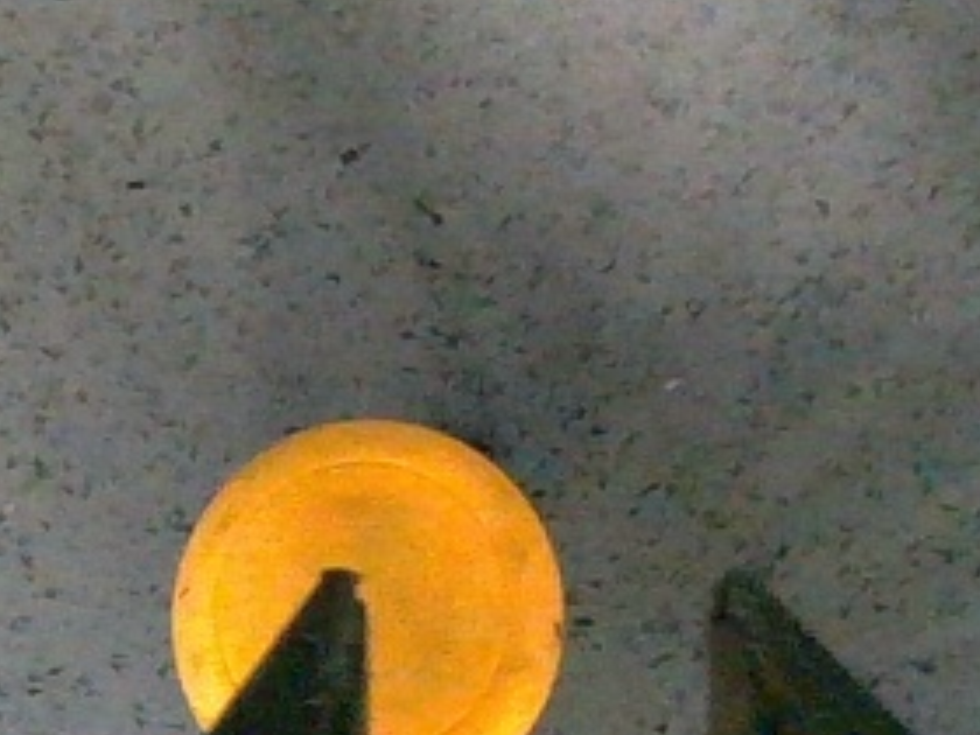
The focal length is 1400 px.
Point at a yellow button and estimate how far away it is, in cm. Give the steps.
Pixel: (390, 502)
Opposite edges: (203, 514), (545, 699)
Apparent size = √((545 - 203)² + (699 - 514)²) = 389 px
True size ≈ 3.8 cm
Depth = focal length × true size / apparent size = 1400 × 3.8 / 389 = 13.7 cm
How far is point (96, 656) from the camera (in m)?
0.199
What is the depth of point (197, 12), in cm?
22.9
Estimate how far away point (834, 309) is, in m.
0.205
